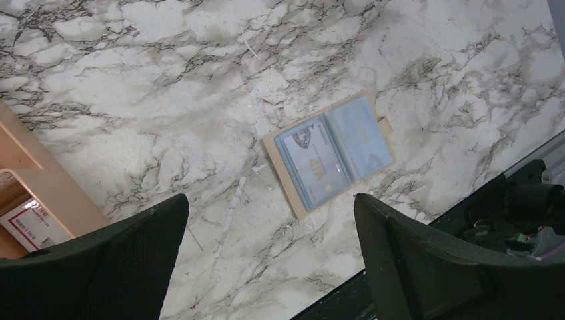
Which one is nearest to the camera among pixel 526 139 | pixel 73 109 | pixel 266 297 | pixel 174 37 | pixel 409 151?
pixel 73 109

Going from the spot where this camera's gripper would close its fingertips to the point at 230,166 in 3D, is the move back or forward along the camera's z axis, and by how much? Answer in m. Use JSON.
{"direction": "forward", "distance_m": 0.163}

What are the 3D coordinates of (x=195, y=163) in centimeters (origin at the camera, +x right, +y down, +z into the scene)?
(-9.3, 0.0, 30.0)

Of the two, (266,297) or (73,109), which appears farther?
(266,297)

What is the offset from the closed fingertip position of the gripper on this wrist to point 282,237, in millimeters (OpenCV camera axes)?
(5, 66, 183)

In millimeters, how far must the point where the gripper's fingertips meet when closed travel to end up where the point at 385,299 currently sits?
69

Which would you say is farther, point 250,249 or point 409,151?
point 409,151

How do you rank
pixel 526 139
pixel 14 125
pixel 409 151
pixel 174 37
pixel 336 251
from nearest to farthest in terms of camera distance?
pixel 14 125
pixel 174 37
pixel 336 251
pixel 409 151
pixel 526 139

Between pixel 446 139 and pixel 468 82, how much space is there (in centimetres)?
10.2

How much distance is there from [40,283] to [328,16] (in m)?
0.38

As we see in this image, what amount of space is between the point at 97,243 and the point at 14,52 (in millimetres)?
275

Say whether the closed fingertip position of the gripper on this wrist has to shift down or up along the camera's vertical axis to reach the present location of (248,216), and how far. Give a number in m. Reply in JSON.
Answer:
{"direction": "down", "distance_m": 0.039}

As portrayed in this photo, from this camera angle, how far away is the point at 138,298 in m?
0.10

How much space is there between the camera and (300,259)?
0.34 metres

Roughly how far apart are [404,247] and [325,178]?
252mm

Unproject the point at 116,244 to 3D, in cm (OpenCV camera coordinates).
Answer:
(-5.0, 2.4, 8.5)

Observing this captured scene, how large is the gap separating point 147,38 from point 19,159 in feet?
0.51

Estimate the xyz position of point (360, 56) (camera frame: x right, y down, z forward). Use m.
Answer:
(0.098, -0.140, 0.374)

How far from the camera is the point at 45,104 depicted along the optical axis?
0.26 metres

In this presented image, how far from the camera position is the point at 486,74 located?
0.46m

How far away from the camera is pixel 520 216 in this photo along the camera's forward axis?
1.419 feet

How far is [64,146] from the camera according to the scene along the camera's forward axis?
0.26 m

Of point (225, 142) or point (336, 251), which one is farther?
point (336, 251)

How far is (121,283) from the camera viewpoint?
0.285ft

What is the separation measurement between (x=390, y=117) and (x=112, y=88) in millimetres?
329

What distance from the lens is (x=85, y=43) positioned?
0.879 ft

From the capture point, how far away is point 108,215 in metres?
0.27
